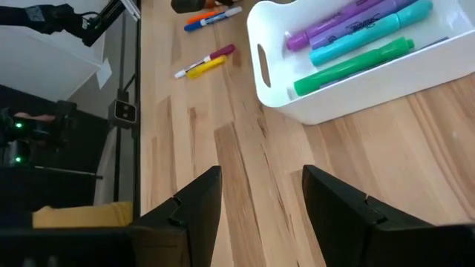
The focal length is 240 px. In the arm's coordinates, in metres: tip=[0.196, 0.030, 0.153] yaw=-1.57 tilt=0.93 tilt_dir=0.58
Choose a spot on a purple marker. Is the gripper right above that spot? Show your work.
Purple marker: pixel (361, 21)
Spot straight below the gripper: (354, 203)
Offset right in the image ~ 0.043 m
Offset up in the image ~ 0.185 m
Image right, in the arm's axes = (cos(yaw), sin(yaw)) = (cos(-1.57), sin(-1.57)) = (0.001, -1.000)
Image up, in the arm's axes = (-sin(yaw), cos(yaw)) = (1.000, 0.001)
Move = offset right * image right + offset up * image up = 0.043 * (0.001, -1.000) + 0.185 * (1.000, 0.001) = (0.185, -0.043) m
Target = tip + move = (0.196, 0.030) + (0.185, -0.043) = (0.381, -0.013) m
Distance to move = sqrt(0.185**2 + (-0.043)**2) = 0.190 m
Lined up (within 0.02 m)? 0.190 >= 0.02, so no
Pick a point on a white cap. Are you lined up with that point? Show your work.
White cap: pixel (182, 73)
Spot straight below the gripper: (354, 203)
Offset right in the image ~ -0.254 m
Offset up in the image ~ 0.244 m
Image right, in the arm's axes = (cos(yaw), sin(yaw)) = (cos(-1.57), sin(-1.57)) = (0.001, -1.000)
Image up, in the arm's axes = (-sin(yaw), cos(yaw)) = (1.000, 0.001)
Move = offset right * image right + offset up * image up = -0.254 * (0.001, -1.000) + 0.244 * (1.000, 0.001) = (0.244, 0.254) m
Target = tip + move = (0.196, 0.030) + (0.244, 0.254) = (0.440, 0.284) m
Distance to move = sqrt(0.244**2 + 0.254**2) = 0.352 m
Lined up (within 0.02 m)? 0.352 >= 0.02, so no
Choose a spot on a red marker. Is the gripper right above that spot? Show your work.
Red marker: pixel (226, 50)
Spot straight below the gripper: (354, 203)
Offset right in the image ~ -0.150 m
Offset up in the image ~ 0.244 m
Image right, in the arm's axes = (cos(yaw), sin(yaw)) = (cos(-1.57), sin(-1.57)) = (0.001, -1.000)
Image up, in the arm's axes = (-sin(yaw), cos(yaw)) = (1.000, 0.001)
Move = offset right * image right + offset up * image up = -0.150 * (0.001, -1.000) + 0.244 * (1.000, 0.001) = (0.244, 0.150) m
Target = tip + move = (0.196, 0.030) + (0.244, 0.150) = (0.440, 0.180) m
Distance to move = sqrt(0.244**2 + 0.150**2) = 0.286 m
Lined up (within 0.02 m)? 0.286 >= 0.02, so no
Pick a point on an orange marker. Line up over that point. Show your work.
Orange marker: pixel (200, 17)
Spot straight below the gripper: (354, 203)
Offset right in the image ~ -0.212 m
Offset up in the image ~ 0.351 m
Image right, in the arm's axes = (cos(yaw), sin(yaw)) = (cos(-1.57), sin(-1.57)) = (0.001, -1.000)
Image up, in the arm's axes = (-sin(yaw), cos(yaw)) = (1.000, 0.001)
Move = offset right * image right + offset up * image up = -0.212 * (0.001, -1.000) + 0.351 * (1.000, 0.001) = (0.351, 0.212) m
Target = tip + move = (0.196, 0.030) + (0.351, 0.212) = (0.547, 0.242) m
Distance to move = sqrt(0.351**2 + 0.212**2) = 0.410 m
Lined up before moving (within 0.02 m)? 0.410 >= 0.02, so no
